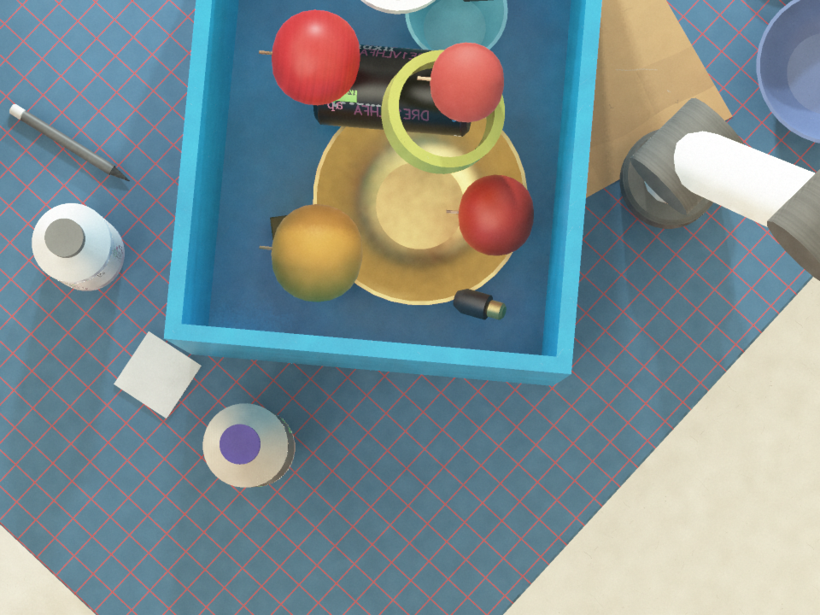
Give me the depth of the pen at pixel [66, 142].
=> 1.95 m
From where this photo was taken, how far away is the plug at pixel [478, 305]?
=> 1.86 m
Checking: how far is the bottle at pixel [248, 446] from my camera right now?
=> 1.75 m
What's the distance to the point at [300, 198] from the camera position?
=> 1.95 m
Compute the depth of the point at [50, 294] in camera coordinates.
=> 1.95 m
I want to know how far the tile at pixel [157, 375] is from the camera.
=> 1.94 m
What is the depth value of the point at [682, 223]?
=> 1.92 m
